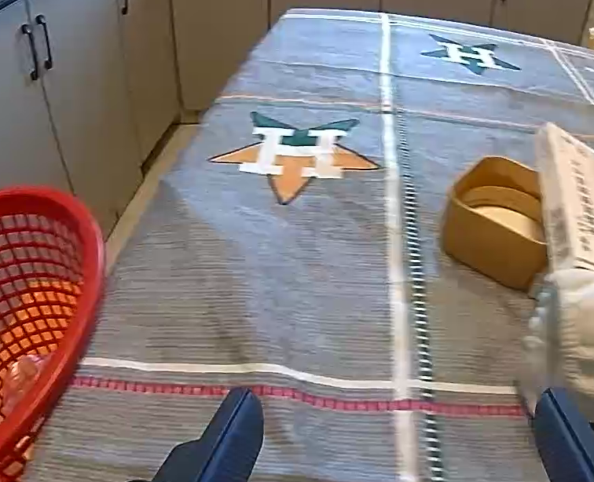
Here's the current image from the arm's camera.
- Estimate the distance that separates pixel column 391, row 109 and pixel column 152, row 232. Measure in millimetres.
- It comes to 205 millimeters.
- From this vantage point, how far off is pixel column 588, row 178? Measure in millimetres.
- Maybe 208 millimeters.
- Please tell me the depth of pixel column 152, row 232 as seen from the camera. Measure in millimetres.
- Somewhere near 245 millimeters.
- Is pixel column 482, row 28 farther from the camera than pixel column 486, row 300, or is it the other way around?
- Pixel column 482, row 28, I'd say.
